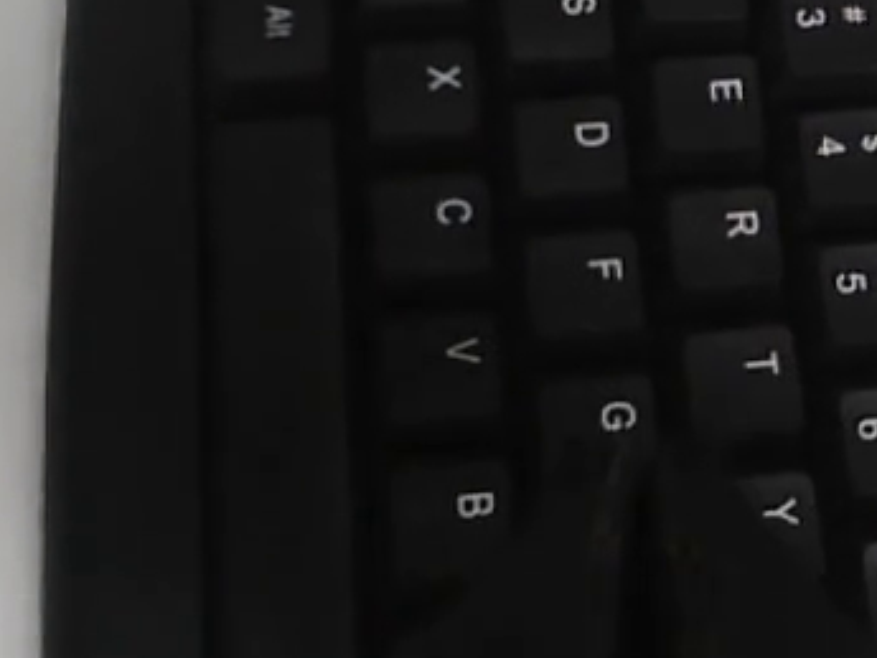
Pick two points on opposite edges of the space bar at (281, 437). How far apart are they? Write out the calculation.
True size ≈ 1.7 cm
Edge pixels: (210, 438), (348, 437)
Size in the image = sqrt((348 - 210)^2 + (438 - 437)^2) = 138 px
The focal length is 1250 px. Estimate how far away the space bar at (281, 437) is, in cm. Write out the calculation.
Distance from the camera = focal length * true size / size in the image = 1250 * 1.7 / 138 = 15.4 cm
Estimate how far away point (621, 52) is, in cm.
17.3
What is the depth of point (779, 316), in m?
0.164
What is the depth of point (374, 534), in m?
0.154
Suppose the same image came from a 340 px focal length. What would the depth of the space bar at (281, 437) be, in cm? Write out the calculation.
Distance from the camera = focal length * true size / size in the image = 340 * 1.7 / 138 = 4.2 cm
